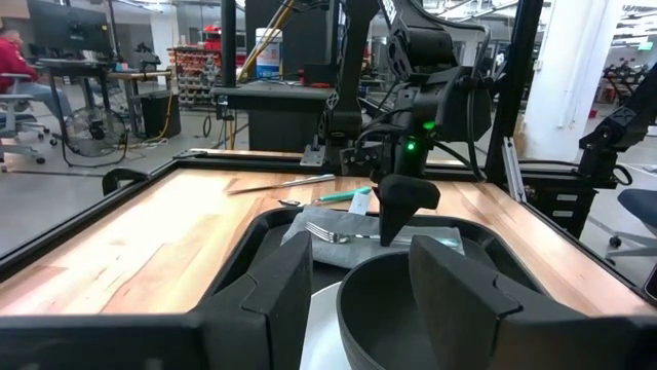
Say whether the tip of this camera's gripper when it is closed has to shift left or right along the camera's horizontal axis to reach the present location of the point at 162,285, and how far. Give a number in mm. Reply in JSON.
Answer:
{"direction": "left", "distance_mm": 206}

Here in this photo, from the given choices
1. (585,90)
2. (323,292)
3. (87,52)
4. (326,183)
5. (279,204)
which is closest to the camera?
(323,292)

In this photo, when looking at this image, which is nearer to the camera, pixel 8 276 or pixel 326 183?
pixel 8 276

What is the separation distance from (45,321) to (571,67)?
3.862 meters

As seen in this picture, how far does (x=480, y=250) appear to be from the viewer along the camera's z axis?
0.490m

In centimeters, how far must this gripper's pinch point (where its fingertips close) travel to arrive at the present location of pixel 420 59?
32.1

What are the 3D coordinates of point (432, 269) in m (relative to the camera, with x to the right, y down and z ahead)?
(0.026, 0.021, 0.086)

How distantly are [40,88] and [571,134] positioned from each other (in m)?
5.429

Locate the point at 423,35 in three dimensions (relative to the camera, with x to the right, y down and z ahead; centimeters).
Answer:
(10.1, -16.8, 36.2)

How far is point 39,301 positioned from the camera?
348 mm

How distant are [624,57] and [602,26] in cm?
110.8

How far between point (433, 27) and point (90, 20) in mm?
4325

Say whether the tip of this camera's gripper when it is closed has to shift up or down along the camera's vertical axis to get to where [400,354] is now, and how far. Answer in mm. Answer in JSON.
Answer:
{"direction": "down", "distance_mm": 133}

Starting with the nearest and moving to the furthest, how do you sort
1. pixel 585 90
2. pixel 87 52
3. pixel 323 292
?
pixel 323 292
pixel 585 90
pixel 87 52

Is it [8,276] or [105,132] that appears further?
[105,132]

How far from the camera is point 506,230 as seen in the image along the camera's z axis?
0.555 m

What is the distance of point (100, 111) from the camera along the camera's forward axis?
11.175 ft

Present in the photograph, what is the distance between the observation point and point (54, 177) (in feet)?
9.164

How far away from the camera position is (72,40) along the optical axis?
338.7 cm

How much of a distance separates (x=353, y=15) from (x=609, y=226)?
7.349 feet

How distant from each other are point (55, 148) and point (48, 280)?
13.280 feet

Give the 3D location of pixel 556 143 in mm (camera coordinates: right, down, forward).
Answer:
(2170, -435, 3170)

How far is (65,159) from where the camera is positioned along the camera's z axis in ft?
10.340

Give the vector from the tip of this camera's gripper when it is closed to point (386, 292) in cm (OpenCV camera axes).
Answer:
(4.6, 8.7, 22.9)

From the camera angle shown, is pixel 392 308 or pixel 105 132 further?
pixel 105 132

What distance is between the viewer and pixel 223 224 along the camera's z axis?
528 millimetres

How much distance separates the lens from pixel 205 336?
0.035 metres
